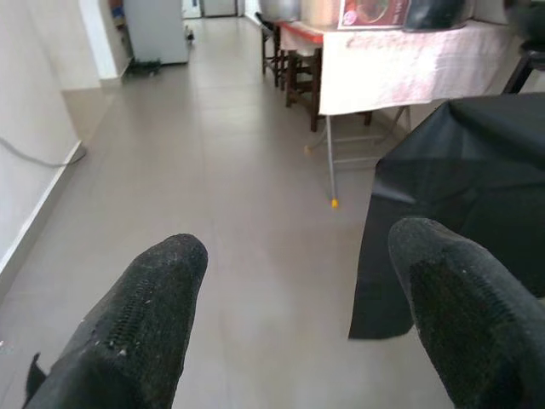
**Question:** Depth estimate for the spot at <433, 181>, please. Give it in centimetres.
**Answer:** About 49.4 centimetres from the camera.

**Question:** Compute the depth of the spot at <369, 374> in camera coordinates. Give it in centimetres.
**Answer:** 82.6 centimetres, roughly.

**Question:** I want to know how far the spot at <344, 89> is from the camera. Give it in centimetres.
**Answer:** That's 96.0 centimetres.

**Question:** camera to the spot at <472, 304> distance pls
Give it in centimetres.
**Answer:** Approximately 6.6 centimetres.

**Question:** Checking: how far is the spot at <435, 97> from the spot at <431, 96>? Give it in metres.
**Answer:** Roughly 0.015 metres.

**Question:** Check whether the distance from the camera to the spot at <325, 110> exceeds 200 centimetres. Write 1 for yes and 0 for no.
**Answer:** 0

